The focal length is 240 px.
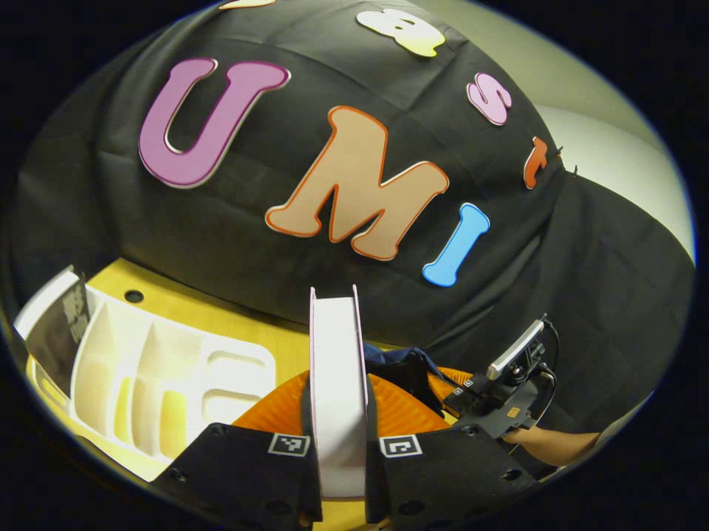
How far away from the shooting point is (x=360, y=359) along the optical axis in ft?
0.41

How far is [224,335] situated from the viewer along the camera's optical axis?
0.49m

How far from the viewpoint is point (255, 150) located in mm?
351

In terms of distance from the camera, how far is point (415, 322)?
804 millimetres

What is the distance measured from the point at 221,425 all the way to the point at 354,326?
0.10 meters

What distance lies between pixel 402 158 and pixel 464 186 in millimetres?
223

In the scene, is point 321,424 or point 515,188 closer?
point 321,424

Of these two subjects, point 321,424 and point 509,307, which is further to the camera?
point 509,307

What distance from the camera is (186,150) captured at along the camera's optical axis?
29.3 cm

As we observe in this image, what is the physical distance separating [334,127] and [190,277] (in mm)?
505

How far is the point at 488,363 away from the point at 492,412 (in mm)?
596

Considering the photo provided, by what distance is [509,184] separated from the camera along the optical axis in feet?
2.02

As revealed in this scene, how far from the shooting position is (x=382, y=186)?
1.530 ft

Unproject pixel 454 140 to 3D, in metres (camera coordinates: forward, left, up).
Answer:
(0.460, -0.245, 0.343)

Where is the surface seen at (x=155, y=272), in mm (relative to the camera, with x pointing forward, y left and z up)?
(476, 540, -18)

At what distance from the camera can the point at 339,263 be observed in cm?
55.9

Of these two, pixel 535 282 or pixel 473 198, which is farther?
pixel 535 282

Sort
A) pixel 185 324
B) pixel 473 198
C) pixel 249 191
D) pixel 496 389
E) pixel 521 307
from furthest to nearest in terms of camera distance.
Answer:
pixel 521 307 > pixel 473 198 > pixel 185 324 > pixel 249 191 > pixel 496 389

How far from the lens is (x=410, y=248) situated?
24.17 inches

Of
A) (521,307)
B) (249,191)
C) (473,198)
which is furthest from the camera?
(521,307)

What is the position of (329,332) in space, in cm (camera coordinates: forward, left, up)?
(14.0, 1.5, -4.7)

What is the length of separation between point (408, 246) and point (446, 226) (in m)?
0.14

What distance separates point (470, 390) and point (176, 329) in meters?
0.44
